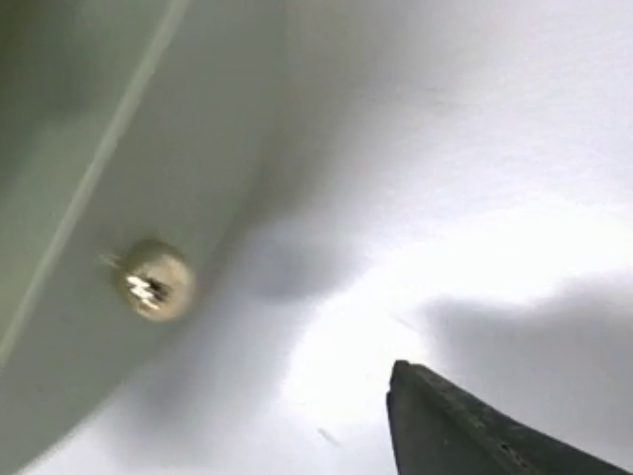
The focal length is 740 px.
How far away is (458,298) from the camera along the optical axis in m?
0.233

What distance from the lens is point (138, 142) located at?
0.625 ft

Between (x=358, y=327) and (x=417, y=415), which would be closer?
(x=417, y=415)

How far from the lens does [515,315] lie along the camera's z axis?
22.5cm

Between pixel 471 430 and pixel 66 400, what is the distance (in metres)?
0.169

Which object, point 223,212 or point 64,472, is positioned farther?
point 64,472

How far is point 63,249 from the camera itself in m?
0.191

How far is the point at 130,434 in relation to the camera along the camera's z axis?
0.292 m

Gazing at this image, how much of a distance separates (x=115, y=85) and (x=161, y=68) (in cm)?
11.7

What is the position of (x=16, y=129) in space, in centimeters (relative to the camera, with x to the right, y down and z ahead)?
(-12.0, -4.4, 28.7)

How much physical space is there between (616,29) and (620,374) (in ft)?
0.308

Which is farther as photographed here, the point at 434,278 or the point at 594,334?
the point at 434,278

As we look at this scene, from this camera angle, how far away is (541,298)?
0.728 feet

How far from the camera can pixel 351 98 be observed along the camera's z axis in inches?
10.00

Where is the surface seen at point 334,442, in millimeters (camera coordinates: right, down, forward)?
(6, 69, 249)

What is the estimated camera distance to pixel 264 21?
0.216 meters

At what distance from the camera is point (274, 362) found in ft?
0.859

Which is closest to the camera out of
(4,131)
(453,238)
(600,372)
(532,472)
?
(532,472)

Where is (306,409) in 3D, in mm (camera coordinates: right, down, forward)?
(-4, 60, 255)

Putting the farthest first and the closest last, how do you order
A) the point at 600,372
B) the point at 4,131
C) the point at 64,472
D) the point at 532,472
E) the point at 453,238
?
the point at 64,472
the point at 4,131
the point at 453,238
the point at 600,372
the point at 532,472

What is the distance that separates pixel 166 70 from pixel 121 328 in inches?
3.66

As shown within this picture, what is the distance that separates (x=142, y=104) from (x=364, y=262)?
0.097 meters

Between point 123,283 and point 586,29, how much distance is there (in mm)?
150
